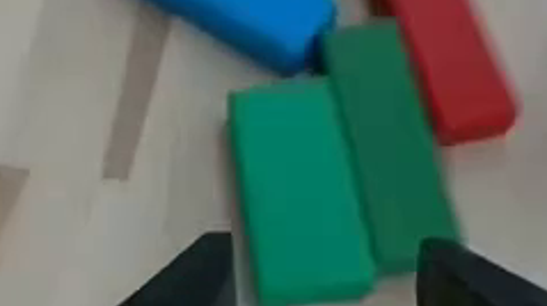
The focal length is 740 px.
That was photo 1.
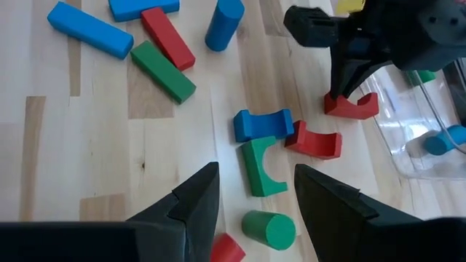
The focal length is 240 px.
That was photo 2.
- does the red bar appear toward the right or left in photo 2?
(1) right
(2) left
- 2
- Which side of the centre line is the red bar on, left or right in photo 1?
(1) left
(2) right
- 2
